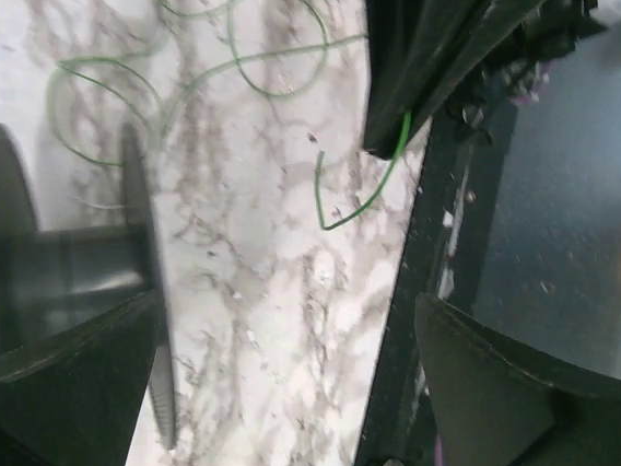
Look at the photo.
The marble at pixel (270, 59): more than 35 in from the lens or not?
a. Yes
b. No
b

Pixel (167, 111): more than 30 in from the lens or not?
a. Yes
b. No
b

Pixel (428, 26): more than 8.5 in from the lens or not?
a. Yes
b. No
b

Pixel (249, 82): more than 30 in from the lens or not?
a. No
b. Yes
a

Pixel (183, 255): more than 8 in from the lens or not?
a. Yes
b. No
a

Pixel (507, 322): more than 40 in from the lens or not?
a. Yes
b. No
b

